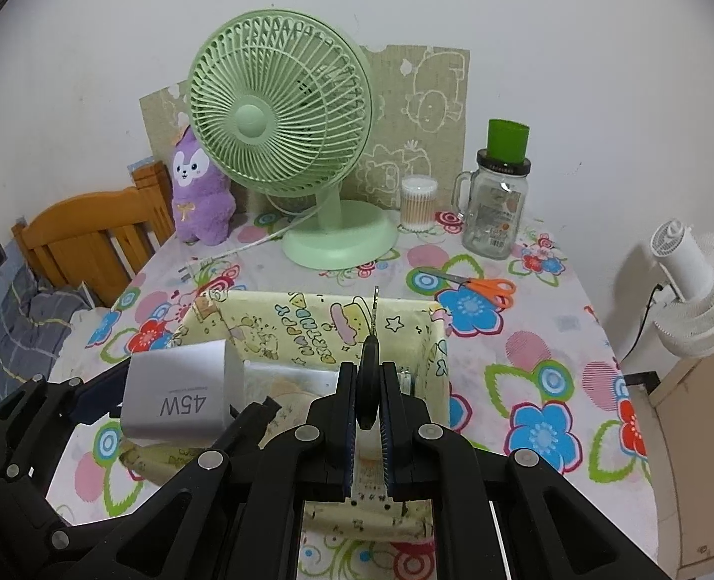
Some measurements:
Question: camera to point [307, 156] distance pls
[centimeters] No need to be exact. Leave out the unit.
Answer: 27

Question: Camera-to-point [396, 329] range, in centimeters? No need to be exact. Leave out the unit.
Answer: 23

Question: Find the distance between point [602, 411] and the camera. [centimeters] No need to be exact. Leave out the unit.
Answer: 22

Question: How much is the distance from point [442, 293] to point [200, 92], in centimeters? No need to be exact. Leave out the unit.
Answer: 36

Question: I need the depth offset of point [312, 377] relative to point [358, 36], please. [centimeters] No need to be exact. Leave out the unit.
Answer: -7

